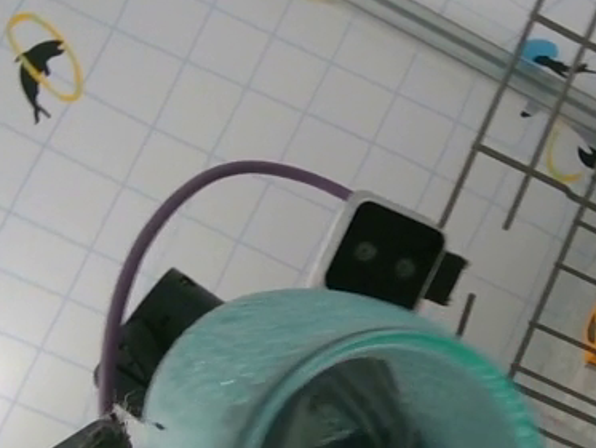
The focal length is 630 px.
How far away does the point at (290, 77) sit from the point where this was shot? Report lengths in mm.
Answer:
Roughly 745 millimetres.
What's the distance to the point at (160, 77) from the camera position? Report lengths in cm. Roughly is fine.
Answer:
It's about 74 centimetres away.
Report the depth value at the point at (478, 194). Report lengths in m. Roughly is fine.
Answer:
It's about 0.75 metres away.
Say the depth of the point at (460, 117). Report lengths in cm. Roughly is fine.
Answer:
The depth is 75 centimetres.
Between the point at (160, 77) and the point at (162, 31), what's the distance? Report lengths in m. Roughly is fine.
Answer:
Around 0.05 metres, point to point.
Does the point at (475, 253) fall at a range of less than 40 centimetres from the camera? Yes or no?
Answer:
No.
